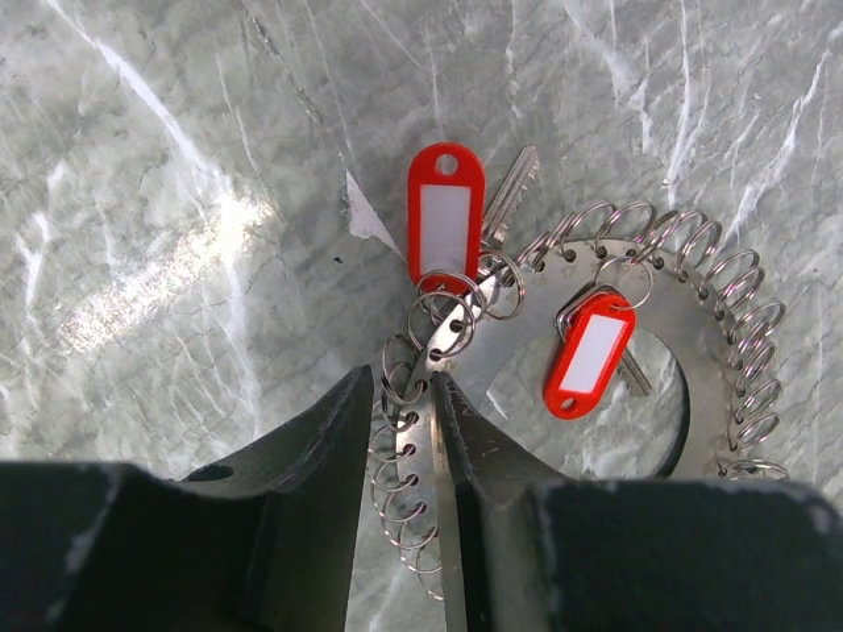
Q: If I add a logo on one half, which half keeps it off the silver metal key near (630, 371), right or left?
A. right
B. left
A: B. left
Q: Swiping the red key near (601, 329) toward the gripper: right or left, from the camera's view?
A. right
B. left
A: B. left
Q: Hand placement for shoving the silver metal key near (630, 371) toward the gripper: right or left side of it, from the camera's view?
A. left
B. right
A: B. right
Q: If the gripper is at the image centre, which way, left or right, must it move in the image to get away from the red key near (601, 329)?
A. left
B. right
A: A. left
